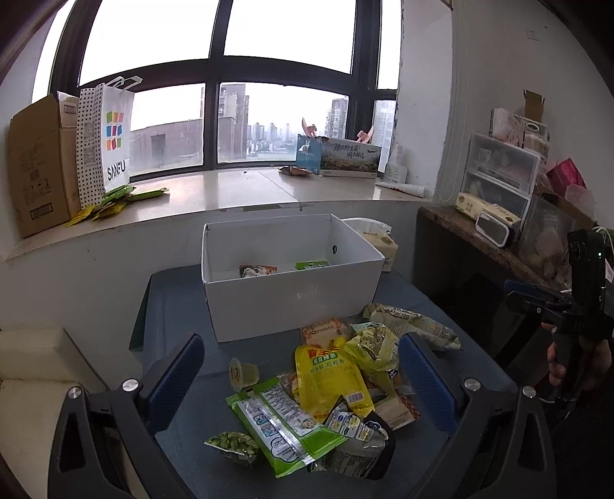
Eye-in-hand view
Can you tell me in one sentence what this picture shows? Two dark gripper arms reach over a dark table with a pile of colorful snack packets and an open white box, in front of a large window looking out on city buildings.
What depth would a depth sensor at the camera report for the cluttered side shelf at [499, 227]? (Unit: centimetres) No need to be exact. 51 centimeters.
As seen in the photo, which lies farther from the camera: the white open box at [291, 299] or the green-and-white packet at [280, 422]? The white open box.
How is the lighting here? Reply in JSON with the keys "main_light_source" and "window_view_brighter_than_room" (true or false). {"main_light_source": "daylight from the window", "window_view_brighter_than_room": true}
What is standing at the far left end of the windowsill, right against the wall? A brown cardboard box
